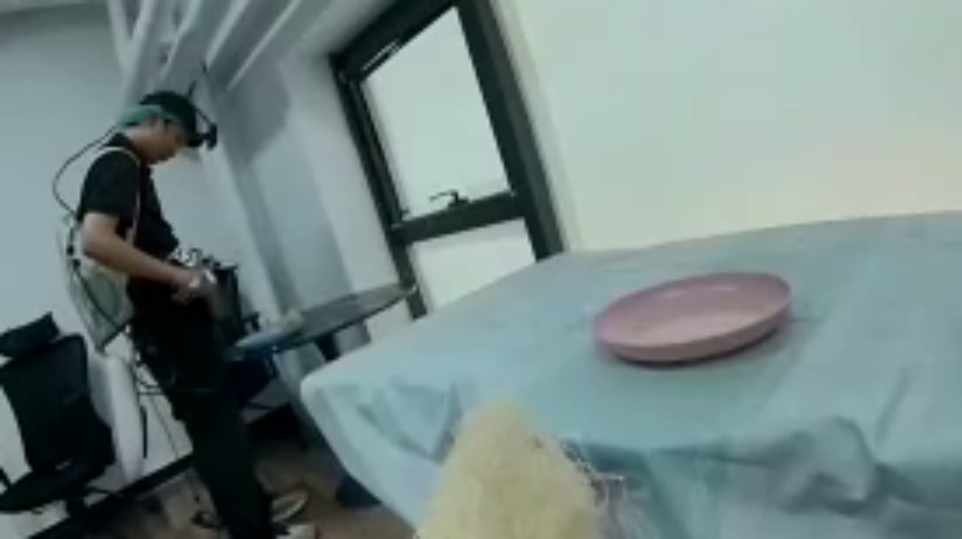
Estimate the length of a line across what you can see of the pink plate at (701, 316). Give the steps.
True span ≈ 24.8 cm
Opposite edges: (596, 338), (788, 299)
Apparent span = √((788 − 596)² + (338 − 299)²) = 196 px
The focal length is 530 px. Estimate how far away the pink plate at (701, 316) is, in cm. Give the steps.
Depth = focal length × true span ÷ apparent span = 530 × 24.8 ÷ 196 = 67.1 cm
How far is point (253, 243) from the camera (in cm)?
255.6
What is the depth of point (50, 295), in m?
2.154
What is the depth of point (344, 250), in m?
2.219
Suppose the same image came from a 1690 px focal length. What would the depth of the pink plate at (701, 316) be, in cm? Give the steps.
Depth = focal length × true span ÷ apparent span = 1690 × 24.8 ÷ 196 = 213.8 cm
